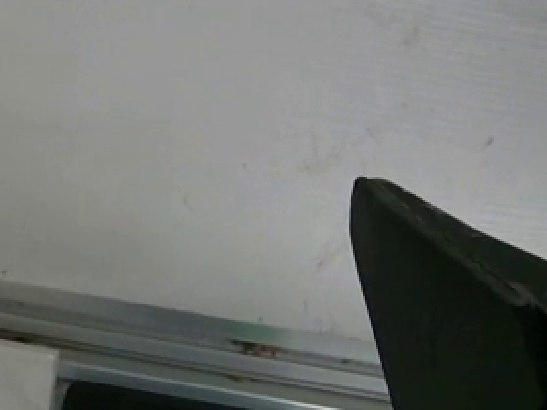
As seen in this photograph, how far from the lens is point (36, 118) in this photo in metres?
0.371

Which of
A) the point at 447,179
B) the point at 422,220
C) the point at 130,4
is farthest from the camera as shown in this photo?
the point at 447,179

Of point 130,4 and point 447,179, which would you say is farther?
point 447,179

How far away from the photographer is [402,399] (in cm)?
13.3

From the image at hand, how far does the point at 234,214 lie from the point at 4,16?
0.496ft

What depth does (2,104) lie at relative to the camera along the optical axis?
0.368m

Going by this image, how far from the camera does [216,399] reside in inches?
16.75

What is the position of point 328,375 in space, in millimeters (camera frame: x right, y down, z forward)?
(27, 88, 427)

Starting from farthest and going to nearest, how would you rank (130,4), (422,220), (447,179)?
1. (447,179)
2. (130,4)
3. (422,220)

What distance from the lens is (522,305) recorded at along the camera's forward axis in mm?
94

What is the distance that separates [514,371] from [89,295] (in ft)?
1.098

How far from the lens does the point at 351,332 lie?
0.419 m

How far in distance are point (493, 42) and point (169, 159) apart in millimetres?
163

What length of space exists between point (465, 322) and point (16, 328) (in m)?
0.347

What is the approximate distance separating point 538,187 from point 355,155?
88 millimetres

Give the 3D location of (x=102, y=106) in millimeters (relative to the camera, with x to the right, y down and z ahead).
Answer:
(-84, -48, 371)

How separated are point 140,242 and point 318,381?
12.1cm

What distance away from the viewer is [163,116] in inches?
14.73

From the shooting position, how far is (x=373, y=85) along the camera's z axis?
374 millimetres

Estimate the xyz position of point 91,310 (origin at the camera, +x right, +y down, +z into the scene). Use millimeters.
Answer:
(-97, 56, 408)

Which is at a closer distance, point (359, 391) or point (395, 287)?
point (395, 287)

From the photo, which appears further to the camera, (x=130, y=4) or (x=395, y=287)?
(x=130, y=4)

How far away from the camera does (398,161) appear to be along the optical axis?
15.28 inches
